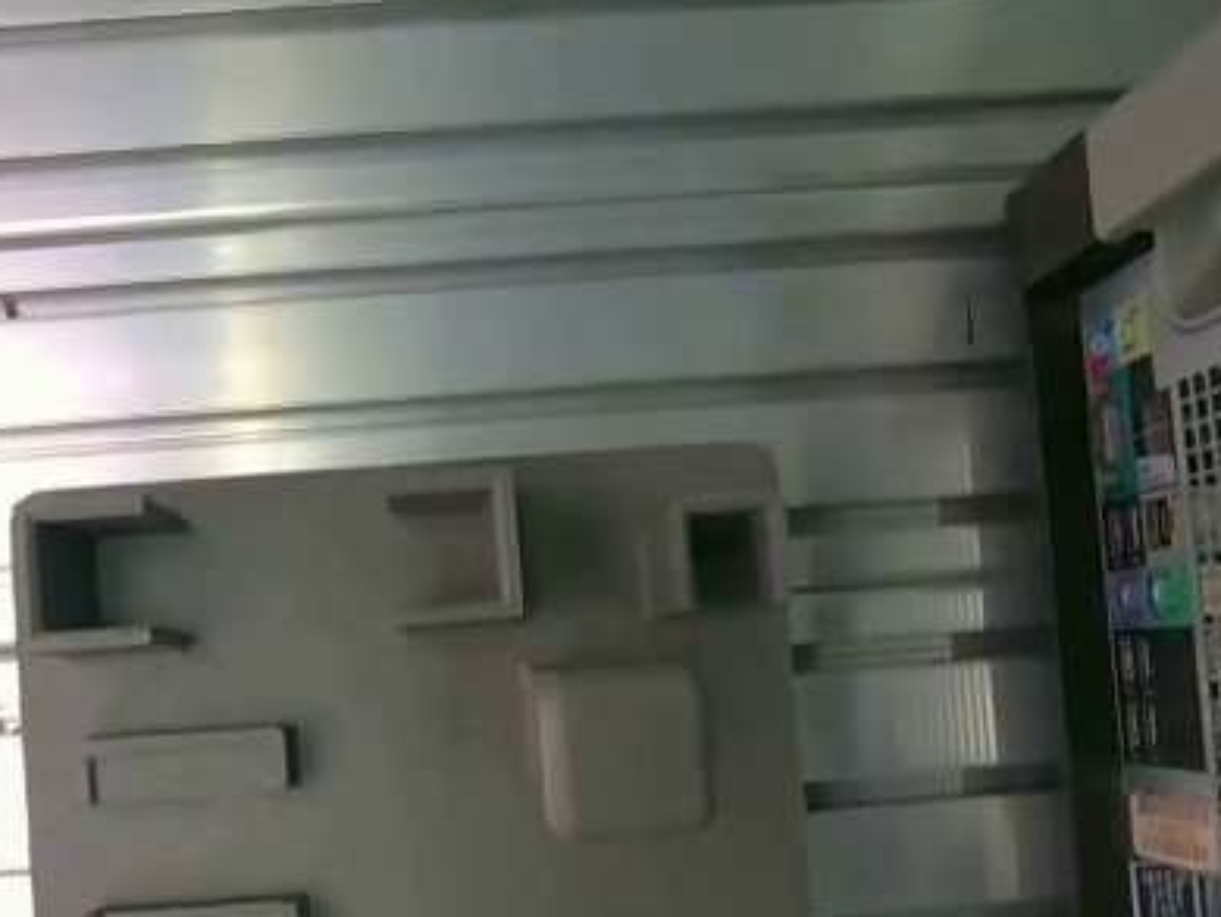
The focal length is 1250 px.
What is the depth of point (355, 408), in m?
0.360
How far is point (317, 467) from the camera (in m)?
0.358
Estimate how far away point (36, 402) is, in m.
0.358
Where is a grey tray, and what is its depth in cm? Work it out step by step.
Pixel: (386, 783)
Opposite edges: (35, 865), (807, 814)
Size in pixels = √((807 - 35)² + (865 - 814)²) = 774 px
Real size ≈ 21.7 cm
Depth = focal length × real size / size in pixels = 1250 × 21.7 / 774 = 35.0 cm
